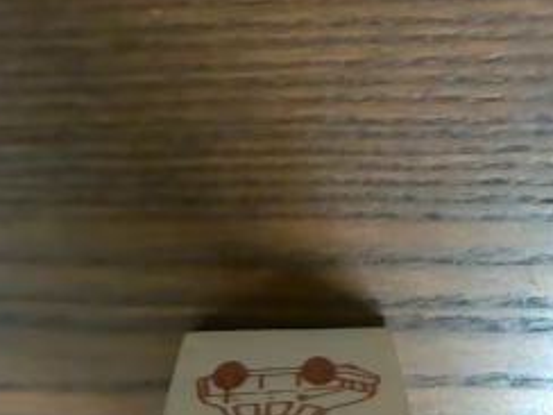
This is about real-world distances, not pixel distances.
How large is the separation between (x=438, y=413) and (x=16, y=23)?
0.08m

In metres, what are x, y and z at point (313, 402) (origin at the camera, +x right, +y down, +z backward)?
(0.005, 0.024, -0.090)

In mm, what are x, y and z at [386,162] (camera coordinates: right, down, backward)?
(15, -6, -99)

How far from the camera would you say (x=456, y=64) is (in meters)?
0.09

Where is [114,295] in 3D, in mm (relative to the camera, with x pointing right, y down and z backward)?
(-23, 13, -106)

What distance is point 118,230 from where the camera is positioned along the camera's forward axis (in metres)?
0.10

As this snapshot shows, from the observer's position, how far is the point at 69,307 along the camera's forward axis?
107 mm

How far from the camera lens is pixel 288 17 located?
93 millimetres

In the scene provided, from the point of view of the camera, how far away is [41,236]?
4.08 inches

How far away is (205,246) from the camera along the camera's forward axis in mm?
103

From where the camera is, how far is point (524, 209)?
101 millimetres

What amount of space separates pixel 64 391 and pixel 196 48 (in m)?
0.06

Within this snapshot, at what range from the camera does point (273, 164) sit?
0.326 ft

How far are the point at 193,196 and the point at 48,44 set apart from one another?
0.03 m

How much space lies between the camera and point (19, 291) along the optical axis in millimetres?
107

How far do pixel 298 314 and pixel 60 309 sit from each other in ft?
0.11

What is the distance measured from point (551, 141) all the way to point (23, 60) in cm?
6.9

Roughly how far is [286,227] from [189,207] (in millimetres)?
14
